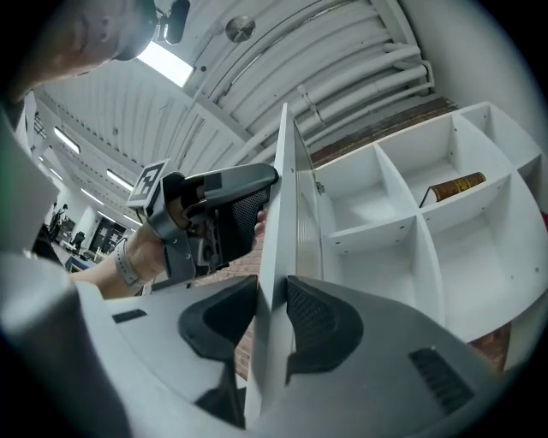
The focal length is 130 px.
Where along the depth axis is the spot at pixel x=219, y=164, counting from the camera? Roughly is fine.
178 cm
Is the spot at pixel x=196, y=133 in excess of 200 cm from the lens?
no
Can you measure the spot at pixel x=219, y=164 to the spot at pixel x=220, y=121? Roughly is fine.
78 cm
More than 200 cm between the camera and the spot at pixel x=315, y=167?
no
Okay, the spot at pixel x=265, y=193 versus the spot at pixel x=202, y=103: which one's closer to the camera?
the spot at pixel x=265, y=193
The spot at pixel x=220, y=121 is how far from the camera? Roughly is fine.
108 cm
